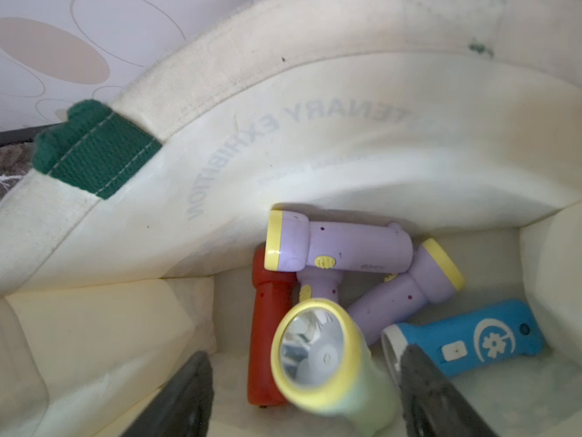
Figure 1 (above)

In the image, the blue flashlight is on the right.
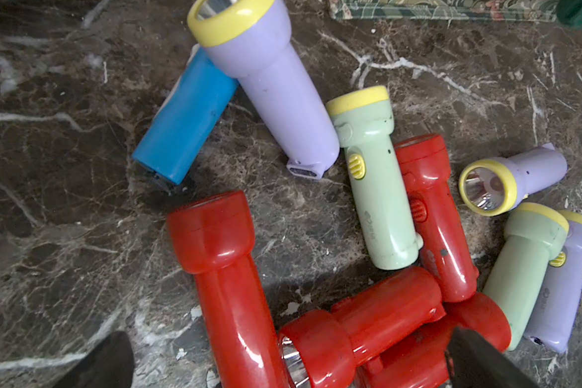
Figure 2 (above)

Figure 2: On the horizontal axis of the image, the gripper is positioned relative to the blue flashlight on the right.
